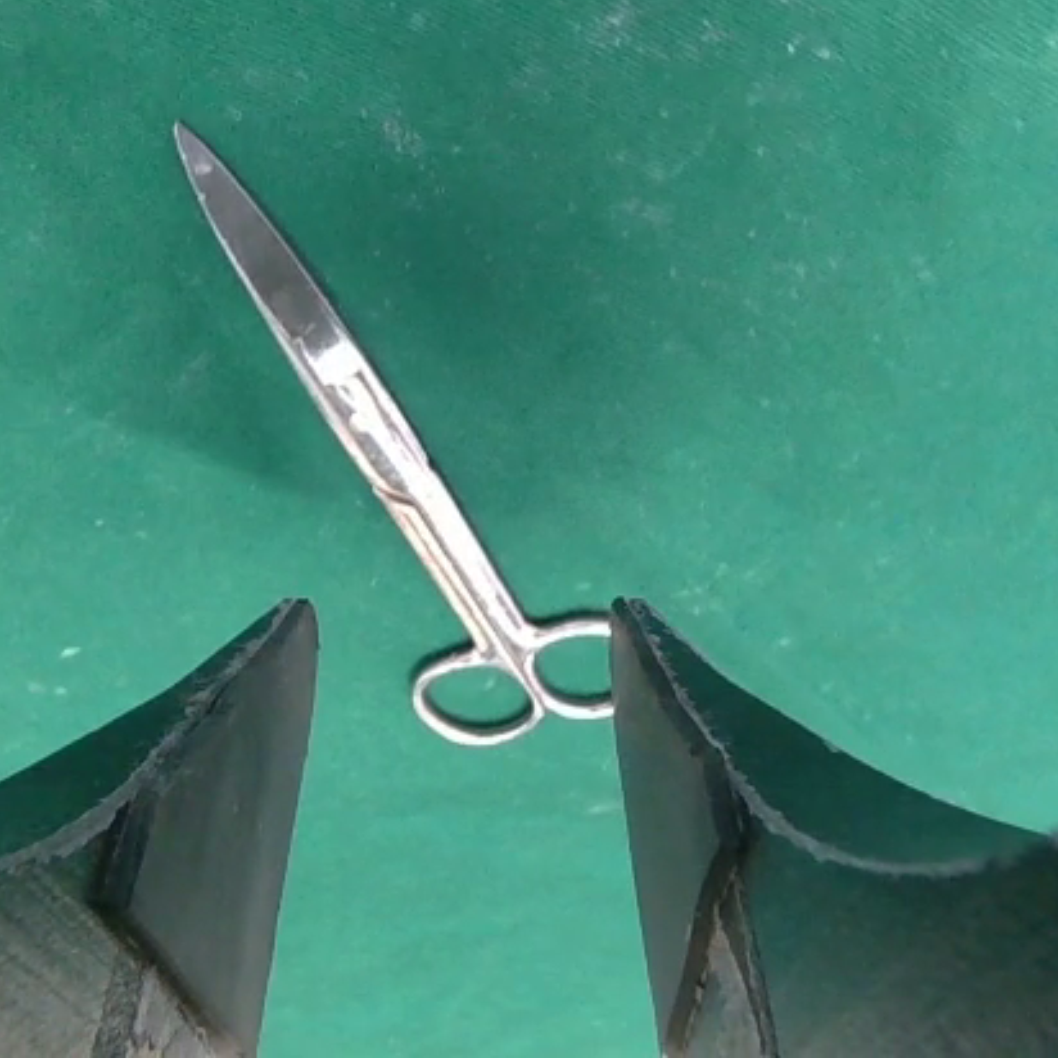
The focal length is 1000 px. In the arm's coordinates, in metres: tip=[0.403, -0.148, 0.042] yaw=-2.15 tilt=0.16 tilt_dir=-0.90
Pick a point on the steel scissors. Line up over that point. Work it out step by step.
Steel scissors: at (371, 422)
Spot straight below the gripper: (462, 504)
Error right in the image ≈ -0.013 m
Error up in the image ≈ 0.019 m
Image right, in the arm's axes = (cos(yaw), sin(yaw)) = (cos(-2.15), sin(-2.15)) = (-0.547, -0.837)
Image up, in the arm's axes = (-sin(yaw), cos(yaw)) = (0.837, -0.547)
Move = error right × image right + error up × image up = -0.013 × (-0.547, -0.837) + 0.019 × (0.837, -0.547) = (0.023, 0.000) m
Goal = tip + move = (0.403, -0.148) + (0.023, 0.000) = (0.426, -0.148) m
Length of the move = √(0.023² + 0.000²) = 0.023 m
Lined up to begin with (within 0.02 m)? 0.023 ≥ 0.02, so no
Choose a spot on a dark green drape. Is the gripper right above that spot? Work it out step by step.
Dark green drape: at (915, 286)
Spot straight below the gripper: (462, 504)
Error right in the image ≈ 0.066 m
Error up in the image ≈ 0.041 m
Image right, in the arm's axes = (cos(yaw), sin(yaw)) = (cos(-2.15), sin(-2.15)) = (-0.547, -0.837)
Image up, in the arm's axes = (-sin(yaw), cos(yaw)) = (0.837, -0.547)
Move = error right × image right + error up × image up = 0.066 × (-0.547, -0.837) + 0.041 × (0.837, -0.547) = (-0.002, -0.078) m
Goal = tip + move = (0.403, -0.148) + (-0.002, -0.078) = (0.401, -0.226) m
Length of the move = √((-0.002)² + (-0.078)²) = 0.078 m
Lined up (within 0.02 m)? 0.078 ≥ 0.02, so no
